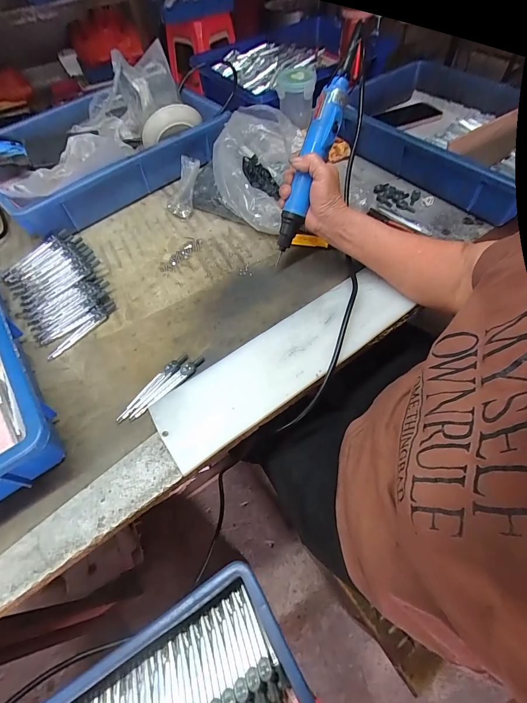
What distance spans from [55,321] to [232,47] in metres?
0.695

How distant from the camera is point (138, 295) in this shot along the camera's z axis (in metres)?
0.491

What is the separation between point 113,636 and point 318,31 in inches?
57.11

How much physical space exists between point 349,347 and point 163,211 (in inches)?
16.36

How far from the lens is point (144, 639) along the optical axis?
354 millimetres

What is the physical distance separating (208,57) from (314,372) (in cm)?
67.6

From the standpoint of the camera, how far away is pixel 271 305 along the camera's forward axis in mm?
464

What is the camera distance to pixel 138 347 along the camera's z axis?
17.32 inches

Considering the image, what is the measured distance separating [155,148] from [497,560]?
0.663 m

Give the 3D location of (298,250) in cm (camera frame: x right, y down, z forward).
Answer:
(5.6, -15.9, 51.6)

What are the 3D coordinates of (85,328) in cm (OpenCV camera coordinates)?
(-24.8, -3.2, 45.6)

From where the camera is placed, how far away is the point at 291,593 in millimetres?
791

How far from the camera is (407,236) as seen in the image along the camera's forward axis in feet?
1.329

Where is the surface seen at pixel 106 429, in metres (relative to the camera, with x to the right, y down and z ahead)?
(-0.182, 0.090, 0.378)

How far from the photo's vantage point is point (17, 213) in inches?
19.36

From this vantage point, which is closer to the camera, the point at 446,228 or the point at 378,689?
the point at 446,228

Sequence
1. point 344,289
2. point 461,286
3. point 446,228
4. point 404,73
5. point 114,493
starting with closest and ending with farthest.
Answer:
point 114,493
point 461,286
point 344,289
point 446,228
point 404,73

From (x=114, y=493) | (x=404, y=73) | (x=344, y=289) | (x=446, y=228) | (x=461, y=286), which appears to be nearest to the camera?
(x=114, y=493)

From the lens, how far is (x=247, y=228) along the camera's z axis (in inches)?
21.54

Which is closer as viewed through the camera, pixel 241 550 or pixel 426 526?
pixel 426 526

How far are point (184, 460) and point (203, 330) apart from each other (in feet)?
0.578

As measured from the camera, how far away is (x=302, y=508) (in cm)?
41.5

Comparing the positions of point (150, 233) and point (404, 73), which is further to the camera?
point (404, 73)
